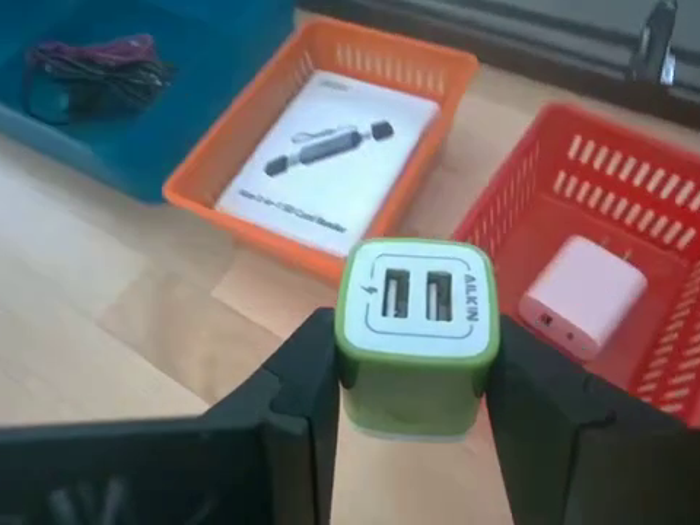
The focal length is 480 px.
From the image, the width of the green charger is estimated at 0.03 meters.
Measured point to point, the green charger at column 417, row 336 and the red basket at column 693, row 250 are 0.23 meters apart.
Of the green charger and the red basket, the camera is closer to the green charger.
